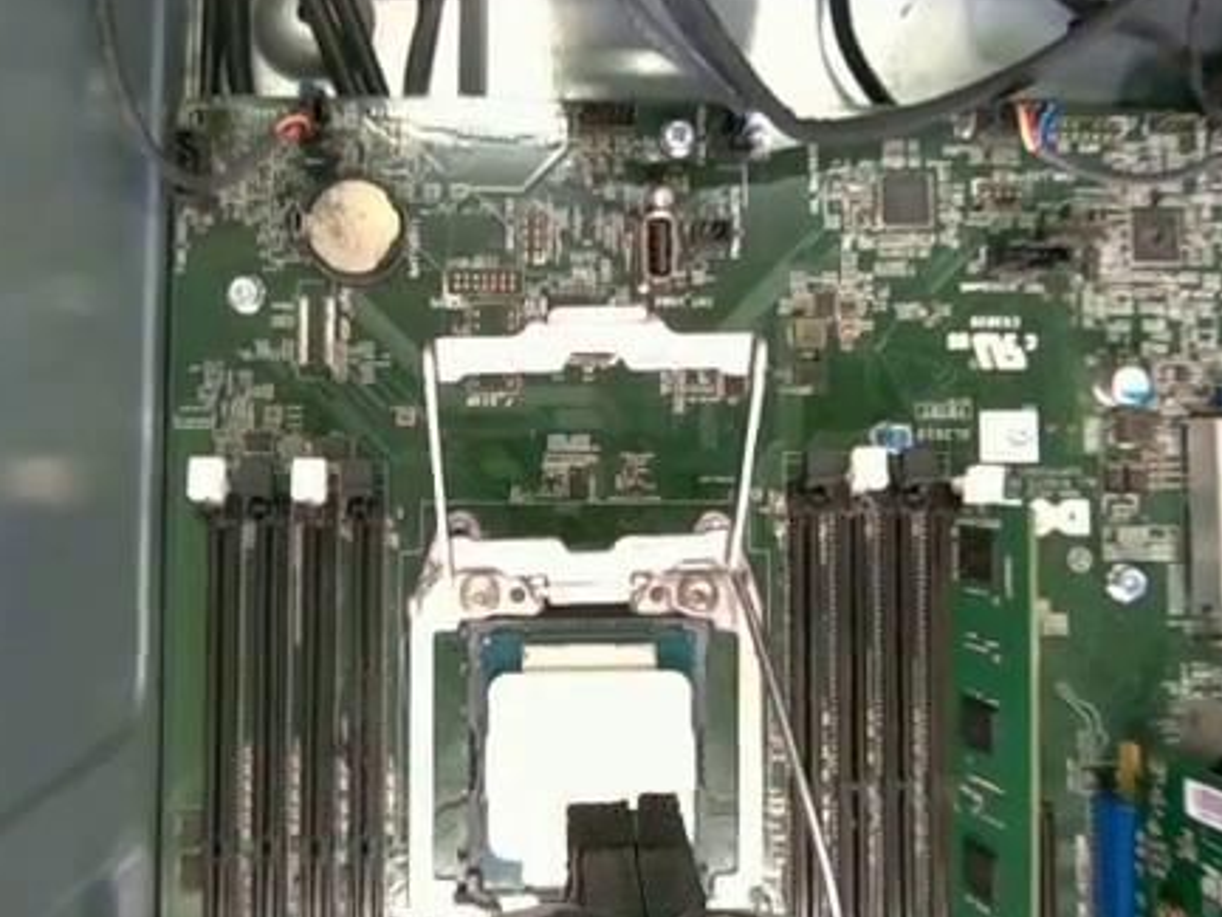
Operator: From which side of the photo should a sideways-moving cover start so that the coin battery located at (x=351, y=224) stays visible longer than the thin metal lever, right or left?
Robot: right
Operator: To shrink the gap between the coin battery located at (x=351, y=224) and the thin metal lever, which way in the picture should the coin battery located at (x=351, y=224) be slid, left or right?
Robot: right
